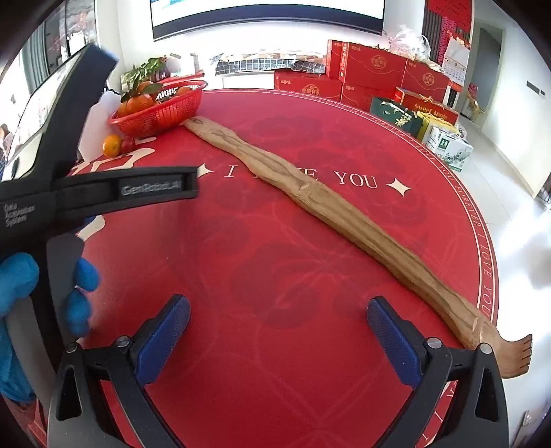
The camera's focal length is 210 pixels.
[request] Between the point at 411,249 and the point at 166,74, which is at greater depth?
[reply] The point at 166,74
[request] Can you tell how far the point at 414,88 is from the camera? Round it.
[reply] 91cm
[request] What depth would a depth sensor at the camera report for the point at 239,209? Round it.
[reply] 15cm
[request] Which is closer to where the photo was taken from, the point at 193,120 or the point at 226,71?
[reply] The point at 193,120
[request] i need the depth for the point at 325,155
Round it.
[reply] 20cm
